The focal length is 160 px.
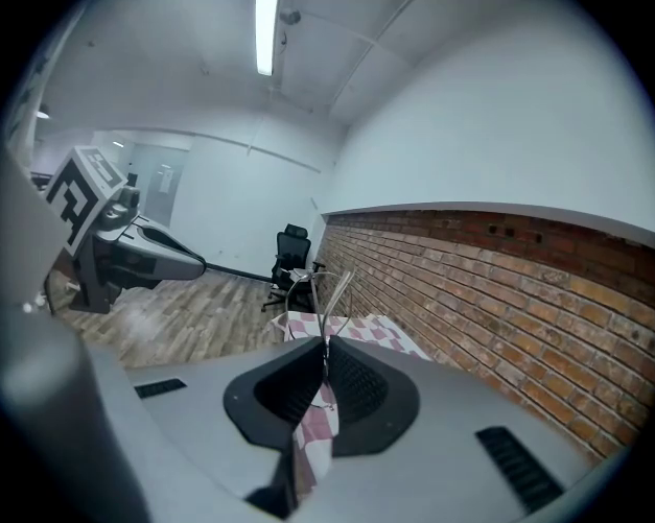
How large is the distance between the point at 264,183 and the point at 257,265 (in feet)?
4.630

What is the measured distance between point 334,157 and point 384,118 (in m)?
1.427

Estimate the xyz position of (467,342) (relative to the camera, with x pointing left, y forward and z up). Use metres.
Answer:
(-0.560, 0.464, -0.328)

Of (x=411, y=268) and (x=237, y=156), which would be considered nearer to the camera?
(x=411, y=268)

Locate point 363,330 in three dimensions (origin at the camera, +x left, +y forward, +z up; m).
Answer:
(-0.168, 0.705, -0.329)

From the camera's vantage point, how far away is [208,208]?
218.1 cm

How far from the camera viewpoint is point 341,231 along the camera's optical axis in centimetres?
198.3

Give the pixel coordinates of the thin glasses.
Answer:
(340, 302)

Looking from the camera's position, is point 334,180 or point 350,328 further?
point 334,180

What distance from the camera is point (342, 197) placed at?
1.805 m

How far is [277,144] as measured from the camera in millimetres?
2212

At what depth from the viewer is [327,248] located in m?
2.308

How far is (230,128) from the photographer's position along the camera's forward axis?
1.914 m

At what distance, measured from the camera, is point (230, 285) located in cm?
218.8

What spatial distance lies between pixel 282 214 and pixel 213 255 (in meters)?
1.400

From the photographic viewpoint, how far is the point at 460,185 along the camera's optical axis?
1.662 feet

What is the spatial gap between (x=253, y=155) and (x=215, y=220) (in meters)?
1.252
